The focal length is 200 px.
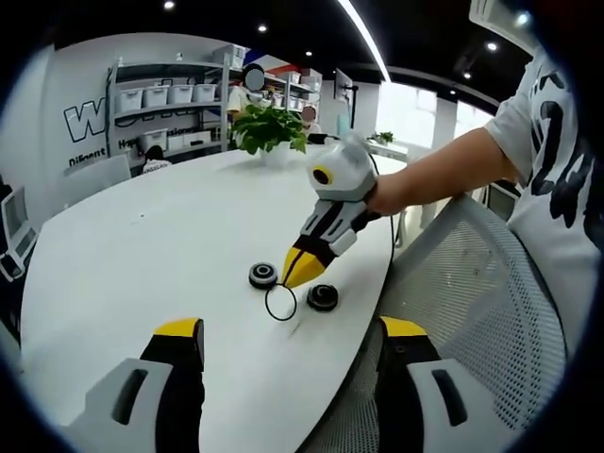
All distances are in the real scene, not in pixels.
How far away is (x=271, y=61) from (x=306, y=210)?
4.130 metres

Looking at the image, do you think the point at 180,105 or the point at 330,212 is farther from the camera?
the point at 180,105

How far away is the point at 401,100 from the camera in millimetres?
3942

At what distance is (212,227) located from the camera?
41.7 cm

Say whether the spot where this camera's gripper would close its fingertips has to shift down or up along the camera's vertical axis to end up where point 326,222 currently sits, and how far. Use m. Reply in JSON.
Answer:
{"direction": "up", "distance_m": 0.069}

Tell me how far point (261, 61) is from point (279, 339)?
13.946 feet

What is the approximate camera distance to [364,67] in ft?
11.685

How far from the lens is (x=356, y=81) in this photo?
4232 millimetres

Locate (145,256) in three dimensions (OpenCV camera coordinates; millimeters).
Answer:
(-304, 52, 313)

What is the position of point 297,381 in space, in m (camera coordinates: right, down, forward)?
(0.000, 0.161, 0.168)

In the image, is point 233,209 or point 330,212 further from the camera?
point 233,209

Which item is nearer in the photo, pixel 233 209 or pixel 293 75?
pixel 233 209

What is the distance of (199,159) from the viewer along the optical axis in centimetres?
108.4

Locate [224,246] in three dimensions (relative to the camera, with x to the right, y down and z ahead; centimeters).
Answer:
(-14.1, 3.1, 36.3)

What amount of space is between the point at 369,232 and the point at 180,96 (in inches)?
93.38

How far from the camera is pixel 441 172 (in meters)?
0.232

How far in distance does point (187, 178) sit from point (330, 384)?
2.825ft

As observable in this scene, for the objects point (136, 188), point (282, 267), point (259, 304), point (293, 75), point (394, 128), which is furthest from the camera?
point (394, 128)

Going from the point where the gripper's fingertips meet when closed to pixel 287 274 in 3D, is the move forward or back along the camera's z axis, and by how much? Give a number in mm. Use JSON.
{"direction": "forward", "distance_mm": 114}

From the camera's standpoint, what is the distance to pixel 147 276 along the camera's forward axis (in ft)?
0.884

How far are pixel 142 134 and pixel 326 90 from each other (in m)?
4.660

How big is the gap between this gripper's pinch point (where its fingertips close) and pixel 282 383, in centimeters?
11.6

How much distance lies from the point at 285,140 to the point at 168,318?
2.748 ft

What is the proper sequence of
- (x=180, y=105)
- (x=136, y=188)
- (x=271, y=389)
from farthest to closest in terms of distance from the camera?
1. (x=180, y=105)
2. (x=136, y=188)
3. (x=271, y=389)

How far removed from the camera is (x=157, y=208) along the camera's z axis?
1.621 ft

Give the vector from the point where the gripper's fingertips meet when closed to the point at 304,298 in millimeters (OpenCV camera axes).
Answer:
(6, 39, 158)

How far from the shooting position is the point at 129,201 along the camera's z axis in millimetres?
539
